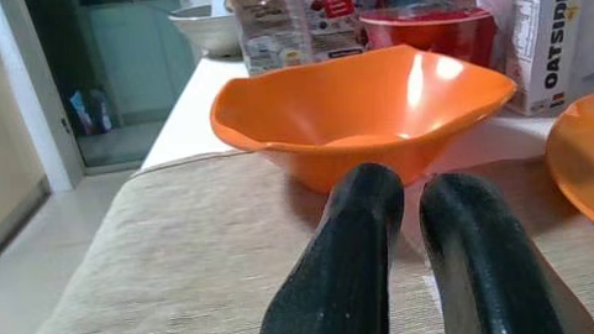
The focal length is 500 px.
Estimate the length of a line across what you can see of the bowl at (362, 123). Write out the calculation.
True span ≈ 15.9 cm
Edge pixels: (236, 149), (514, 92)
Apparent span = sqrt((514 - 236)^2 + (149 - 92)^2) = 284 px
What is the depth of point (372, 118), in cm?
40.0
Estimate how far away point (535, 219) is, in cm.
27.6
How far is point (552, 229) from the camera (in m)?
0.266
